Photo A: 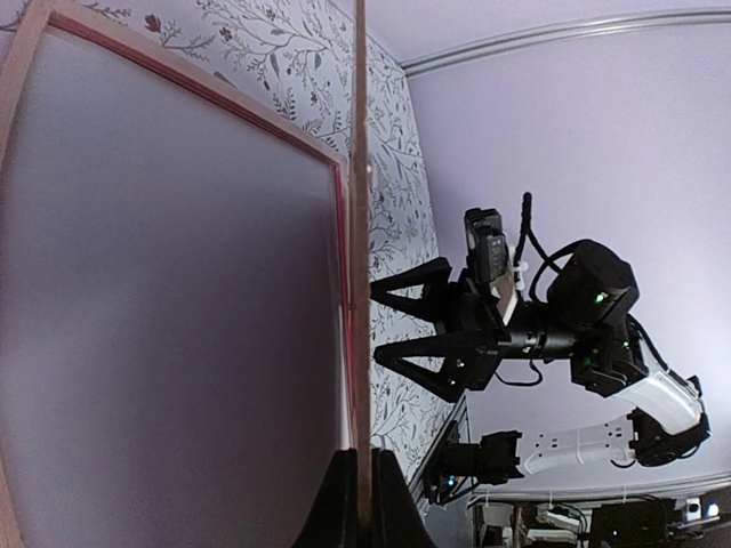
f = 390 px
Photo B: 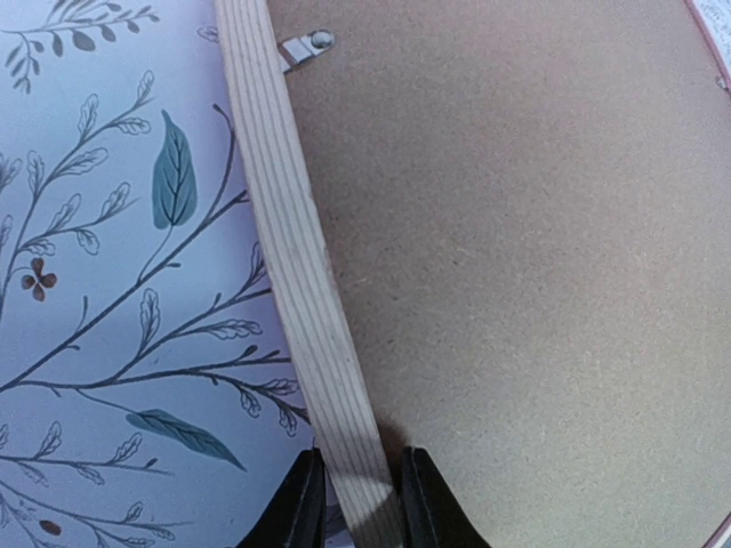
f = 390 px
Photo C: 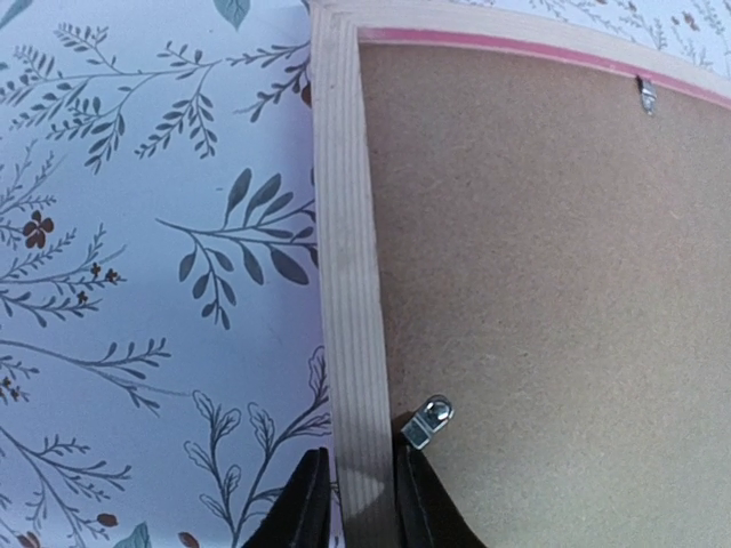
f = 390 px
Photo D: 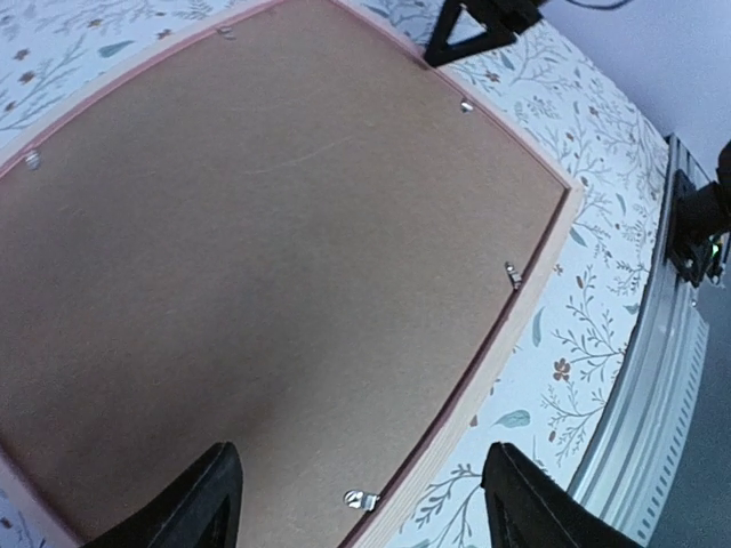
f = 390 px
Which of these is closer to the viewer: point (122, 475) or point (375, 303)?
Point (122, 475).
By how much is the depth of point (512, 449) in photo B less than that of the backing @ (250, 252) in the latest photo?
103 millimeters.
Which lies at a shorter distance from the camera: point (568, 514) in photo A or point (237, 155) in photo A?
Point (237, 155) in photo A.
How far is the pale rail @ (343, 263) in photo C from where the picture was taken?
104 millimeters.
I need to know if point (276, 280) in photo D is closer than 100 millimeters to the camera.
No.
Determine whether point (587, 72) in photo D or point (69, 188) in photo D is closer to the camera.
Point (69, 188) in photo D.
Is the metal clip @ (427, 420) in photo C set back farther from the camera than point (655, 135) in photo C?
No.
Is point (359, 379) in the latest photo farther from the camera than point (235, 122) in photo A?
No.
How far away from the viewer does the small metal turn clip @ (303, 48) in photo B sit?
104 millimeters.
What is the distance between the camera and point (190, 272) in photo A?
226 millimeters.
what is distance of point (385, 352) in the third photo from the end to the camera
102 millimeters.
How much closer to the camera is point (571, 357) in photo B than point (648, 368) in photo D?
169 millimeters.
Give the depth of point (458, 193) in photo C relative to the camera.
114 millimeters.
